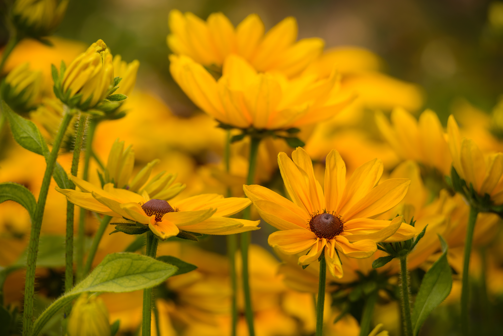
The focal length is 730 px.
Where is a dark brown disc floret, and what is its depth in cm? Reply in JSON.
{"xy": [326, 225], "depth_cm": 30.5}
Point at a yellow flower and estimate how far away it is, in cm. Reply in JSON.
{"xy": [162, 210], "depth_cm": 31.1}
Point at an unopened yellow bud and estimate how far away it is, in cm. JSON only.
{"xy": [88, 77], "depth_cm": 30.0}
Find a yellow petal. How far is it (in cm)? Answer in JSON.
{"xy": [378, 199], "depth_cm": 31.5}
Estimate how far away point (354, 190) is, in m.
0.321
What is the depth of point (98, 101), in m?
0.307
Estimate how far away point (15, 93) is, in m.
0.414
